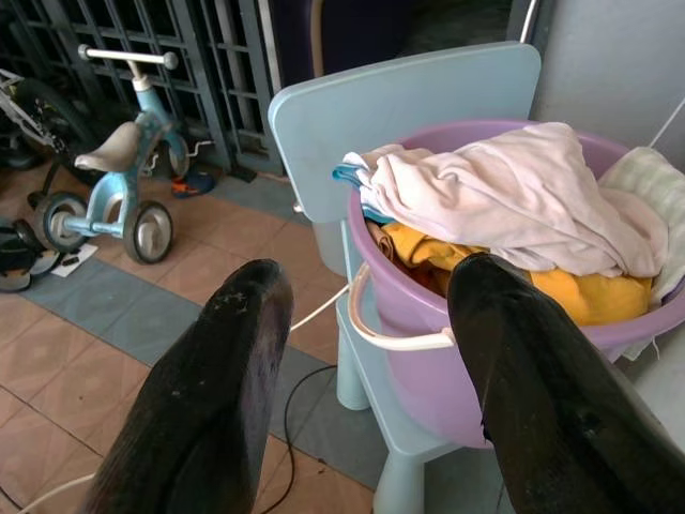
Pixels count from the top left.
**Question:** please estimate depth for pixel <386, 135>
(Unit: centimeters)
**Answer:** 56.2

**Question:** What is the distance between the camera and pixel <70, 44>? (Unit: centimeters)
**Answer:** 140.5

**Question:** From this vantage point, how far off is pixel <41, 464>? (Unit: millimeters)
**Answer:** 875

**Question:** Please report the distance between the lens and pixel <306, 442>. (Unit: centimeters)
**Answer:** 87.9

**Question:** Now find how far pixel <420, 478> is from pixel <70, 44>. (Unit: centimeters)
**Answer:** 162.0

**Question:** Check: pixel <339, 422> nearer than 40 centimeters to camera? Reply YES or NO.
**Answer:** NO

